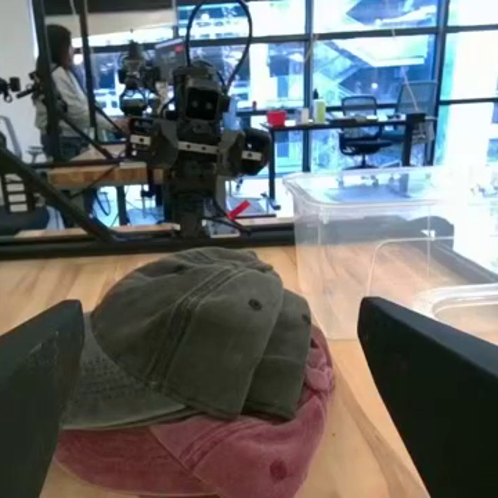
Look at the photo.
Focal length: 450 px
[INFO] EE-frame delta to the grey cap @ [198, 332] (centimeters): 0 left, 9 down, 14 forward
